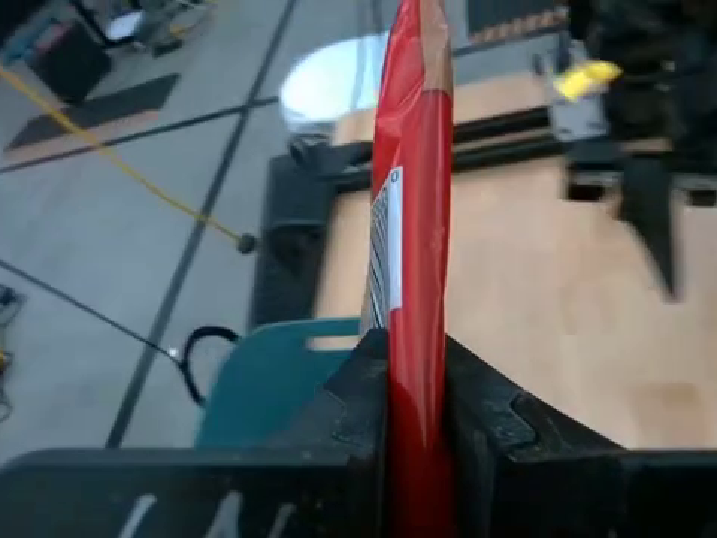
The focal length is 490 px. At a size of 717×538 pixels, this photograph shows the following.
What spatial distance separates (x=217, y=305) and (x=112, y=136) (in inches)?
76.54

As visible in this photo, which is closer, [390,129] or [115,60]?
[390,129]

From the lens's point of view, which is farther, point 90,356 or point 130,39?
point 130,39

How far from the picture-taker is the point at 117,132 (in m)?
3.19

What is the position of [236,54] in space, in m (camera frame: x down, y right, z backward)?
(-1.409, -0.800, -3.191)

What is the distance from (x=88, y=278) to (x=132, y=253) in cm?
24.8

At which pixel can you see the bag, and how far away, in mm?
[416, 224], 84 mm

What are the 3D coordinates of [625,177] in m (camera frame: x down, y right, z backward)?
(-0.057, 0.167, -0.299)

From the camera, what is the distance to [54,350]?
6.893 feet

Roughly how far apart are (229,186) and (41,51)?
241.3cm

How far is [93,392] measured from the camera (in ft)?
6.11

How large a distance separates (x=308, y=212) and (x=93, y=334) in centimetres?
183.8

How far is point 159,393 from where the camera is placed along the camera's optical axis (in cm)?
172.2

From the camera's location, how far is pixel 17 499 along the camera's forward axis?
35mm

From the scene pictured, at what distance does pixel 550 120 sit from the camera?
22.15 inches

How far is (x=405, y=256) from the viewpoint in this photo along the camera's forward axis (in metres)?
0.08

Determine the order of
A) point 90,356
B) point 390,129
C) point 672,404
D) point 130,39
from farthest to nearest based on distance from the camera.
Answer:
point 130,39 > point 90,356 > point 672,404 > point 390,129

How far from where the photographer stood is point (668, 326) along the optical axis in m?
0.40
